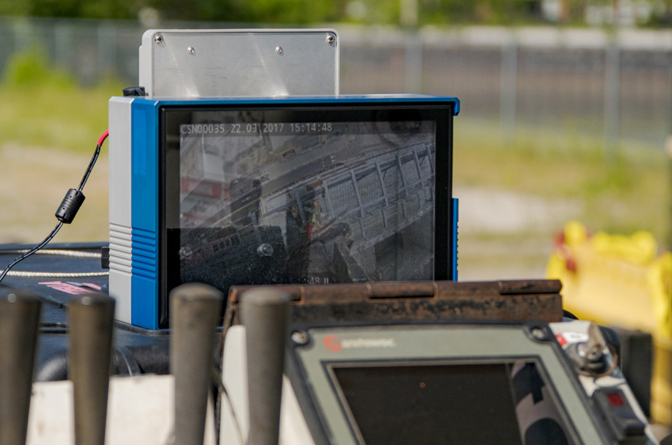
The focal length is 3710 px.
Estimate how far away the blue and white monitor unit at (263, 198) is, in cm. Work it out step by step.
Opposite edges: (109, 211), (454, 207)
Actual size ≈ 28.4 cm
Size in pixels = √((454 - 109)² + (211 - 207)²) = 345 px
Distance from the camera = focal length · actual size / size in pixels = 3710 · 28.4 / 345 = 305.4 cm
